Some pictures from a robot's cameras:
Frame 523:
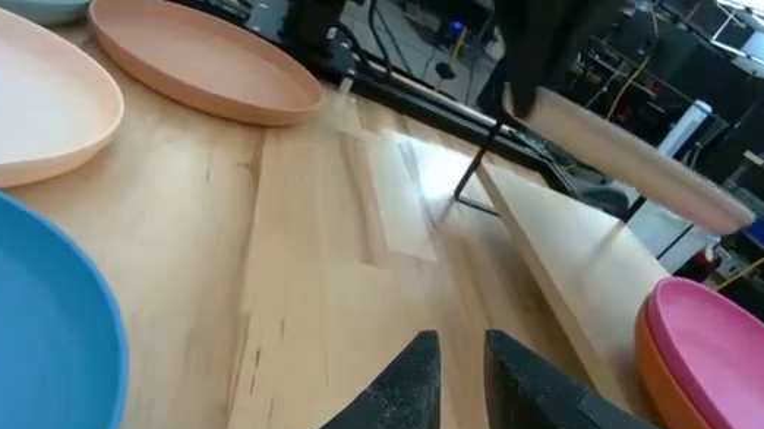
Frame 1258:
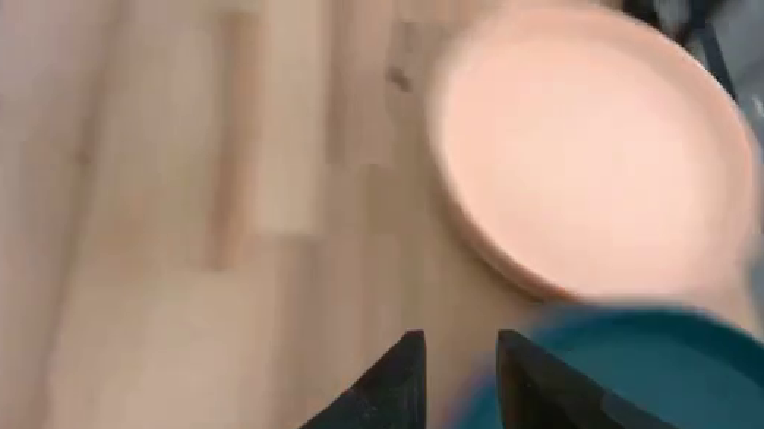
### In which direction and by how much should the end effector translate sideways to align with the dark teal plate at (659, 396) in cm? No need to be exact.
10 cm right

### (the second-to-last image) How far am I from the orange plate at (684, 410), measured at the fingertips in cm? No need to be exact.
15 cm

